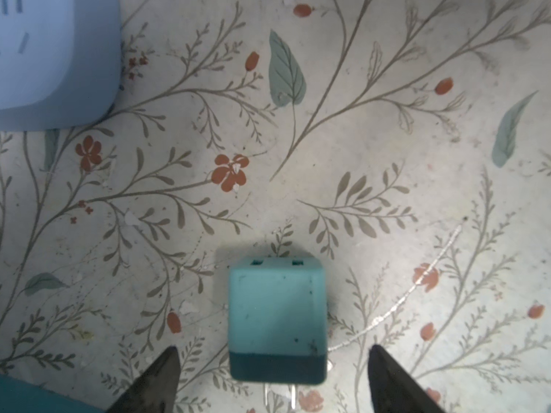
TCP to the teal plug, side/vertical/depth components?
0.2 centimeters to the right; 0.7 centimeters up; 1.1 centimeters forward
